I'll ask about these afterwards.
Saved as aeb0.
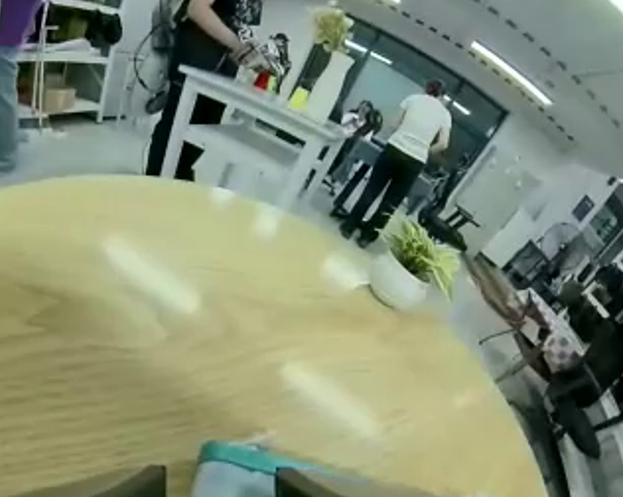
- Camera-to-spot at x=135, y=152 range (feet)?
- Roughly 7.3 feet.
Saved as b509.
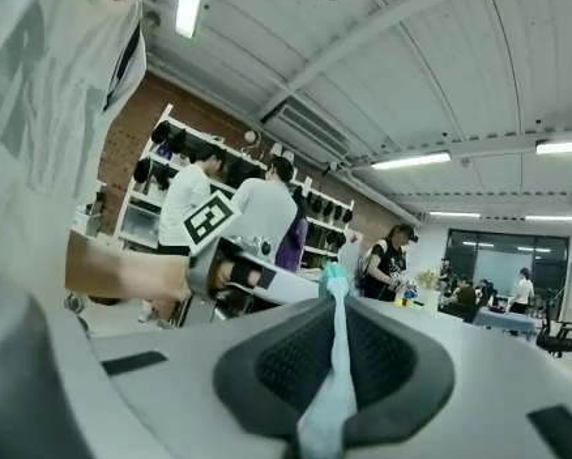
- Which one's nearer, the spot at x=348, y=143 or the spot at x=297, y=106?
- The nearer one is the spot at x=297, y=106.
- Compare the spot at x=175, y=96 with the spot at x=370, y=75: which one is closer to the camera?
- Should be the spot at x=370, y=75.
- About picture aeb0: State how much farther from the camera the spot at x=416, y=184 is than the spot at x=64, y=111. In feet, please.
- Approximately 2.9 feet.
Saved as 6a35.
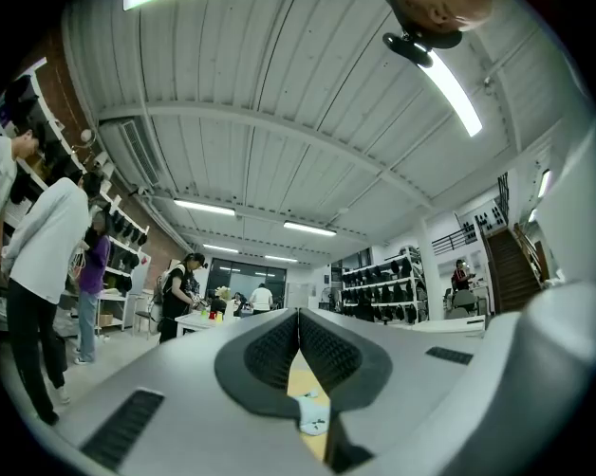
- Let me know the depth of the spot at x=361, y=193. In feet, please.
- Close to 8.2 feet.
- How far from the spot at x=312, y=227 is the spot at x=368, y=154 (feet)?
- It comes to 5.7 feet.
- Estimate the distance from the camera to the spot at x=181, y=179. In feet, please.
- Approximately 7.4 feet.
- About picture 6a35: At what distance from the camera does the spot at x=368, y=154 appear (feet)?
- It's 5.8 feet away.
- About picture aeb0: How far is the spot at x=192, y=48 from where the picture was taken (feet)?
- The depth is 4.0 feet.
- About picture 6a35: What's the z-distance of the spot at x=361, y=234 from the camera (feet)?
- 13.3 feet, roughly.
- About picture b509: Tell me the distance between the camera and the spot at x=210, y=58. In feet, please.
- Close to 7.0 feet.
